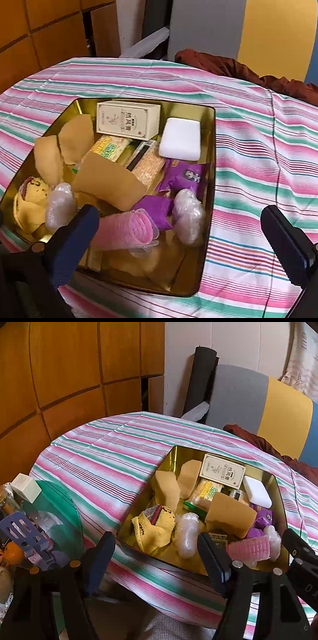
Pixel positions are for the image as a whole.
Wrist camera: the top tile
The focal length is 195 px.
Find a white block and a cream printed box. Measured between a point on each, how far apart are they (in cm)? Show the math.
White block: pixel (180, 139), depth ~ 28.1 cm
Cream printed box: pixel (127, 120), depth ~ 28.9 cm
Offset across the image ~ 8.7 cm
Depth offset = 28.9 - 28.1 = 0.8 cm
Total distance = sqrt(offset across the image**2 + depth offset**2) = sqrt(8.7**2 + 0.8**2) = 8.7 cm
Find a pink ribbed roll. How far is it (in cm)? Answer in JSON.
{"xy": [125, 231], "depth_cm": 15.8}
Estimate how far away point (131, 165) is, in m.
0.263
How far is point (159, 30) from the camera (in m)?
0.882
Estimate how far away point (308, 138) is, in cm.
33.4
